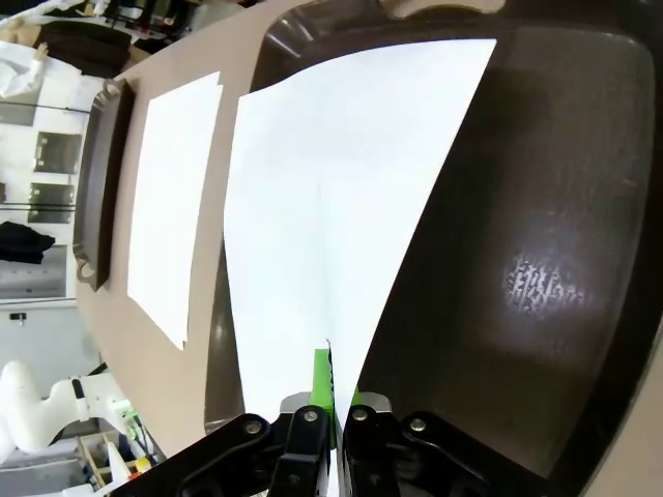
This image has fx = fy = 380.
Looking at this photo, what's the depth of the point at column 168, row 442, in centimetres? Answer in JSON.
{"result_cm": 45.9}
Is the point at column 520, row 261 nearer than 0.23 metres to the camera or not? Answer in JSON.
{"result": true}
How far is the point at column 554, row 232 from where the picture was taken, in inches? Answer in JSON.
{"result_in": 6.1}
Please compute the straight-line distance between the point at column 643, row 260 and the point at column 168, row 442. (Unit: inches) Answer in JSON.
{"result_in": 22.3}
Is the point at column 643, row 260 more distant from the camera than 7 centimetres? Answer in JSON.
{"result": true}
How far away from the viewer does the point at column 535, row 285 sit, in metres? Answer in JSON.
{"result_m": 0.160}
